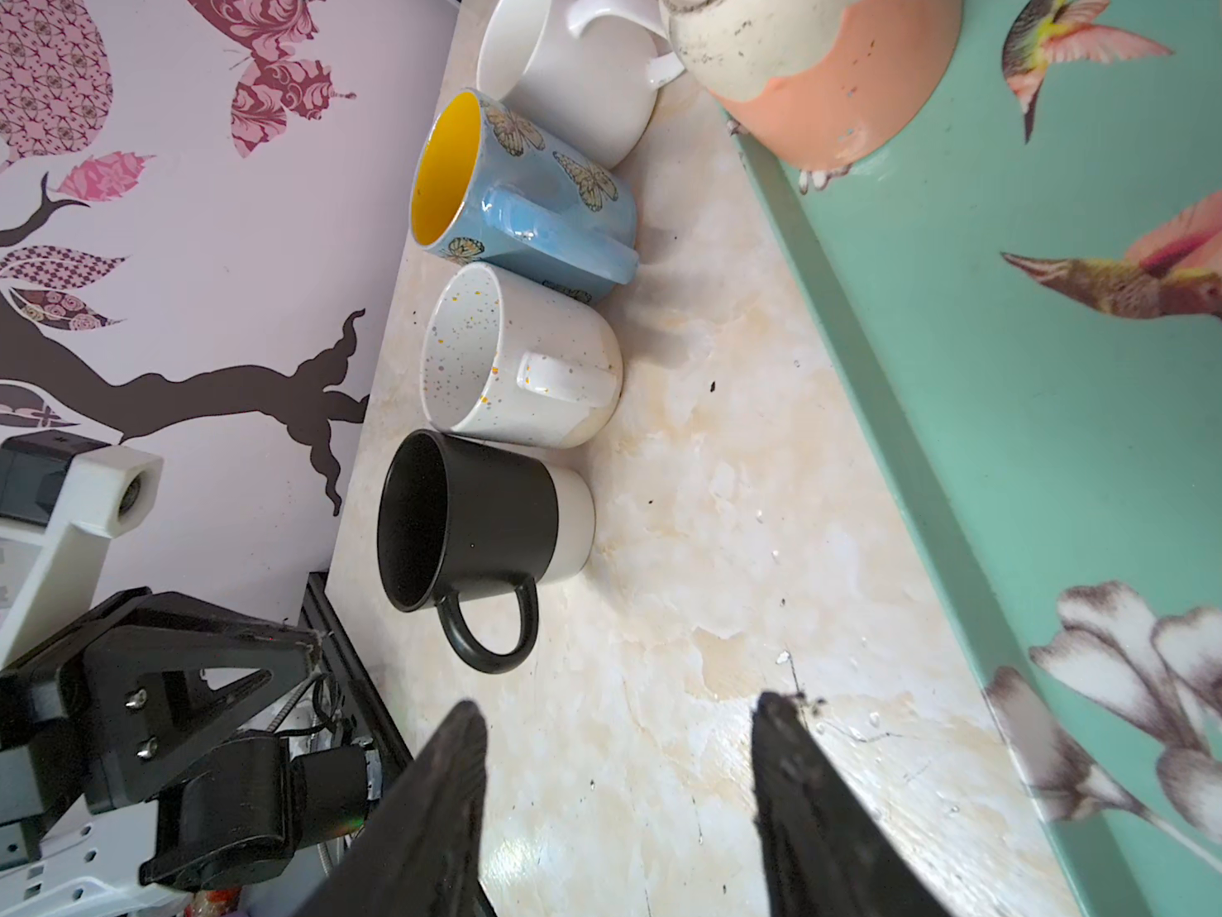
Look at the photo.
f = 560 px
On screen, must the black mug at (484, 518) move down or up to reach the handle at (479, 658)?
down
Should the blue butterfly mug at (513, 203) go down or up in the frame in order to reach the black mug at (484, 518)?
down
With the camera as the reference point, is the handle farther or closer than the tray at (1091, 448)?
farther
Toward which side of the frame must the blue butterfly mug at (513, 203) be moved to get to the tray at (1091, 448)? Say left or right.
right
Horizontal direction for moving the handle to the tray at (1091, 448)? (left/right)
right
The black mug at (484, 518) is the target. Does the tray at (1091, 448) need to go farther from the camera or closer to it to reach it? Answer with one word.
farther
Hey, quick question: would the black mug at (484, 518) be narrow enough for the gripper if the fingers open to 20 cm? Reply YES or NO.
YES
